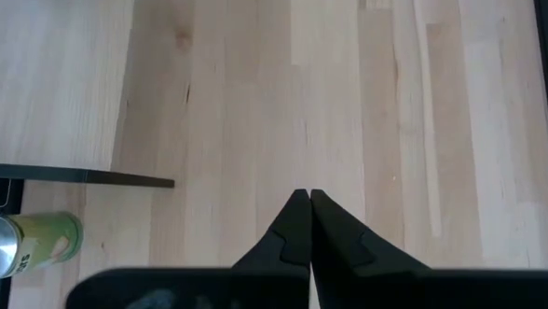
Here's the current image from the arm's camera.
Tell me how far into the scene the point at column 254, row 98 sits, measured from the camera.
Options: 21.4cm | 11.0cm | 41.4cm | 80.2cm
41.4cm
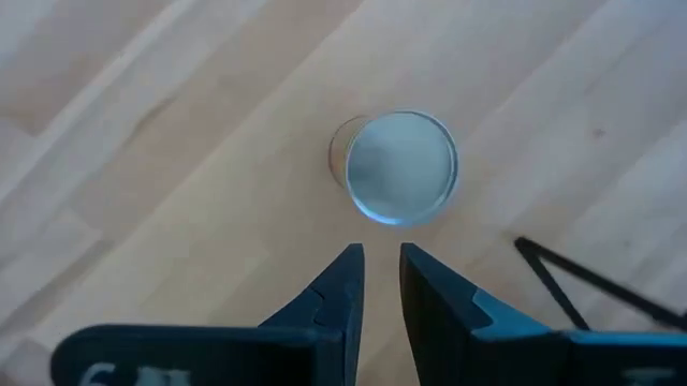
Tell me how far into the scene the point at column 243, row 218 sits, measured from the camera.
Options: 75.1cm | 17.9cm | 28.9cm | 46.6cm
28.9cm
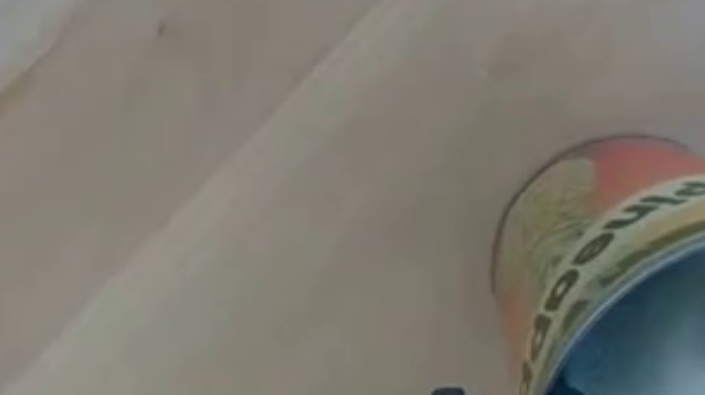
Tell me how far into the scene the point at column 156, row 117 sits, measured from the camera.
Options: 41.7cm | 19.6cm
19.6cm
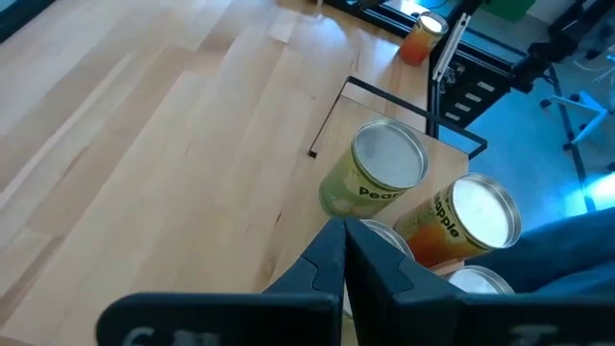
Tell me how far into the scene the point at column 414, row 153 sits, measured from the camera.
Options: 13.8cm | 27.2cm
27.2cm
